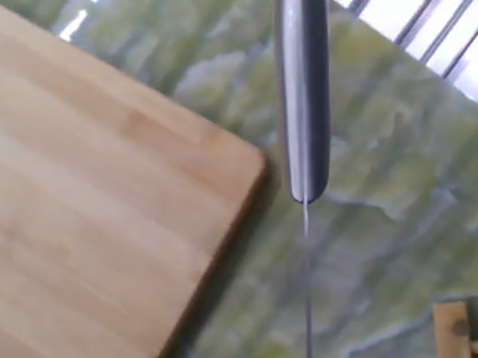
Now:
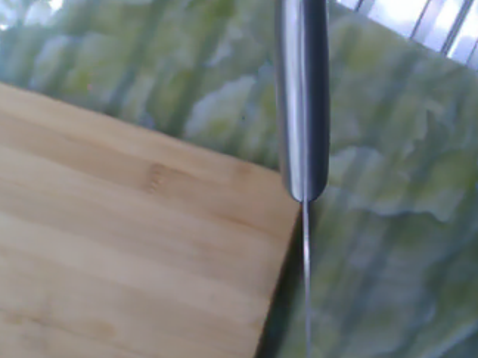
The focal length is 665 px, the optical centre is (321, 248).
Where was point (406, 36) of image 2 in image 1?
[392, 40]
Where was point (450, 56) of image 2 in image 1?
[429, 65]
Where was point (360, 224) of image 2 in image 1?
[313, 206]
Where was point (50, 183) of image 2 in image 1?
[46, 113]
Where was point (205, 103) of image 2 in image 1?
[198, 69]
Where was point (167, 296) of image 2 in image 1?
[122, 235]
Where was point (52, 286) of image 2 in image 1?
[26, 204]
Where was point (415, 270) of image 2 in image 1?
[356, 260]
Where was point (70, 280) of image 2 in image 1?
[42, 202]
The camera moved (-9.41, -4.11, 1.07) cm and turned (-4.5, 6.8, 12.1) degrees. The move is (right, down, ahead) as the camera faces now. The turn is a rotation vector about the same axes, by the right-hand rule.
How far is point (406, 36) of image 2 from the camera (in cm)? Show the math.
Same point in image 1: (392, 40)
Lens distortion: small
Without the rotation = (392, 40) rotated by (4.5, -6.8, -12.1) degrees = (262, -20)
Parallax in x = 262 - 406 = -144 px
Pixels from centre = 262 - 321 = -59 px
Depth = (focal length × move right - pixels from centre × move ahead) / parallax = (665 × (-9.41) - (-59) × 1.07) / (-144) = (-6257.65 - (-63.13)) / (-144) = -6194.52 / (-144) = 43.0 cm
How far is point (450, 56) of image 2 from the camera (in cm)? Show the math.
Same point in image 1: (429, 65)
Lens distortion: small
Without the rotation = (429, 65) rotated by (4.5, -6.8, -12.1) degrees = (305, -1)
Parallax in x = 305 - 450 = -145 px
Pixels from centre = 305 - 321 = -16 px
Depth = (focal length × move right - pixels from centre × move ahead) / parallax = (665 × (-9.41) - (-16) × 1.07) / (-145) = (-6257.65 - (-17.12)) / (-145) = -6240.53 / (-145) = 43.0 cm
